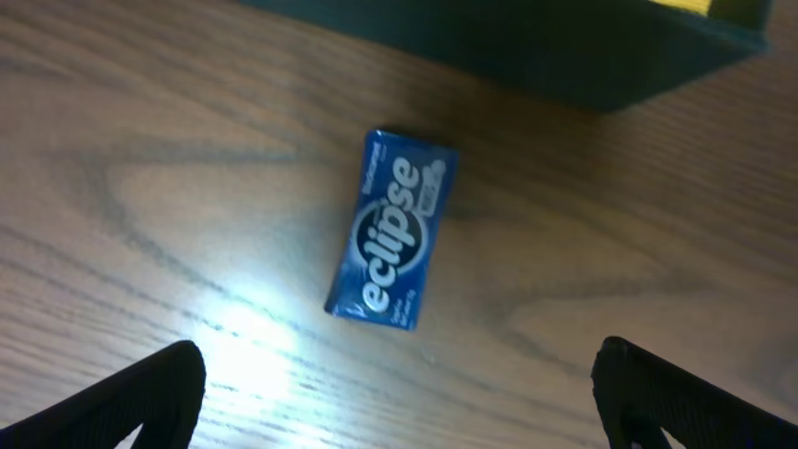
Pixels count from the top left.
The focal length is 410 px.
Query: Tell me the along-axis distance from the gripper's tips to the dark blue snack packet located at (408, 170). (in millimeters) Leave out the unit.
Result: 85
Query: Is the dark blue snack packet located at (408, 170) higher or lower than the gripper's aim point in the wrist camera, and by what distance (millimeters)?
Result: up 23
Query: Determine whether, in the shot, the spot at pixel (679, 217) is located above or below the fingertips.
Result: above
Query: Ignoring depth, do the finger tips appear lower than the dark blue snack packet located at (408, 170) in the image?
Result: yes
